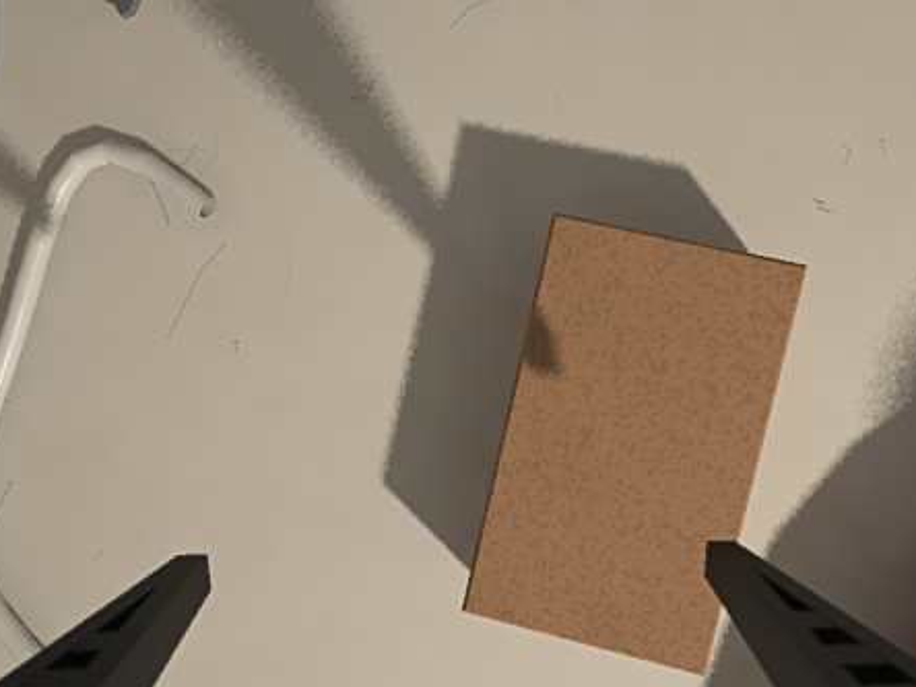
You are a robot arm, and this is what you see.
- State the lateral offset of the box seen at column 632, row 438 with respect to the gripper tips.
- 0.033 meters to the right.
- State the lateral offset of the surface at column 463, row 5 with respect to the gripper tips.
- 0.002 meters to the right.
- State the lateral offset of the surface at column 904, row 19 with respect to the gripper tips.
- 0.095 meters to the right.
- Given the gripper's current pointing direction, how far ahead of the fingertips is the box seen at column 632, row 438?
- Approx. 0.030 meters.
